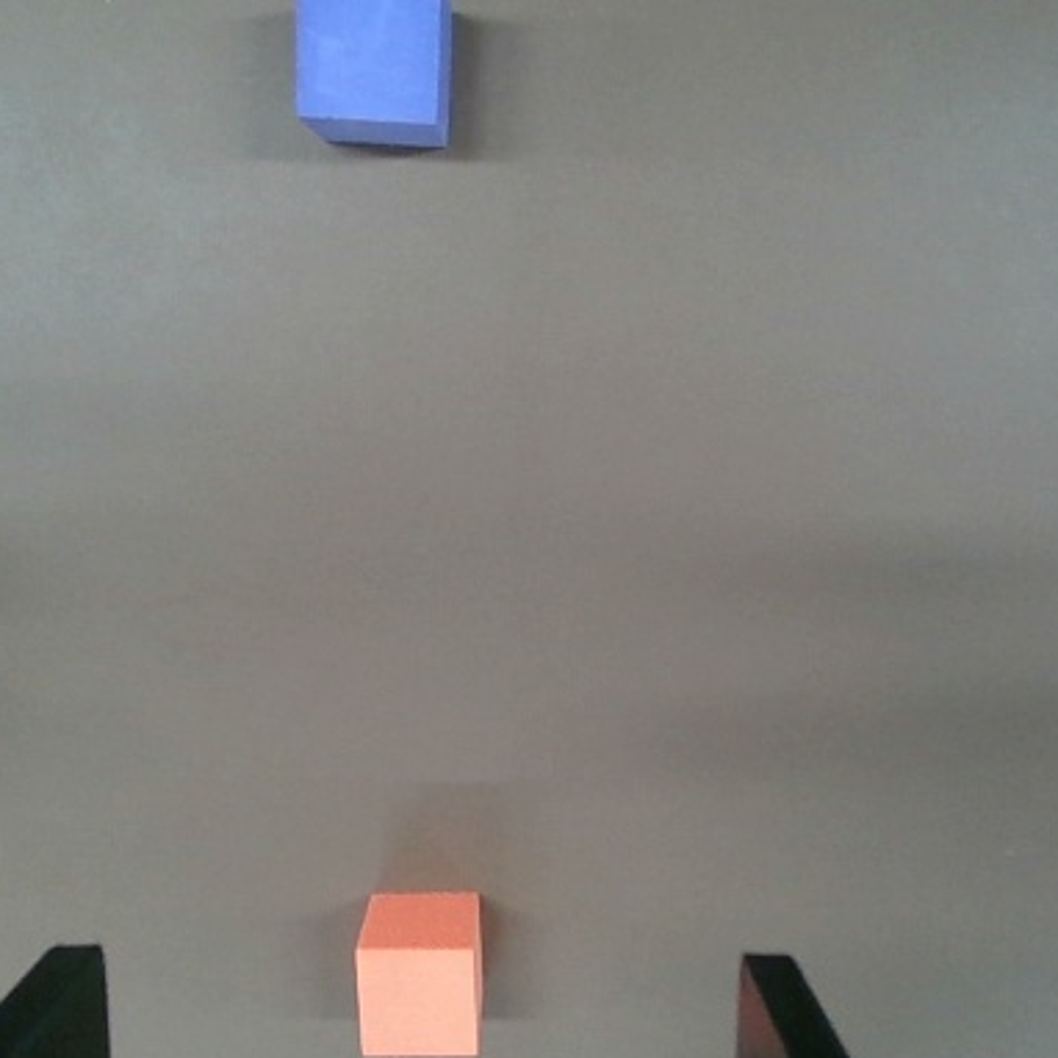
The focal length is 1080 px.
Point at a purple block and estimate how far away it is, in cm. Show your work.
Location: (372, 54)
Opposite edges: (294, 55), (452, 55)
Size in the image = 452 - 294 = 158 px
Real size: about 6.5 cm
Depth = focal length * real size / size in the image = 1080 * 6.5 / 158 = 44.4 cm
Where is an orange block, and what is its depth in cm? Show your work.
Location: (419, 973)
Opposite edges: (355, 974), (483, 974)
Size in the image = 483 - 355 = 128 px
Real size: about 6.6 cm
Depth = focal length * real size / size in the image = 1080 * 6.6 / 128 = 55.7 cm
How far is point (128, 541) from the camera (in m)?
0.552
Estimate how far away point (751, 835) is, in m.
0.585
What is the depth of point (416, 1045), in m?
0.561
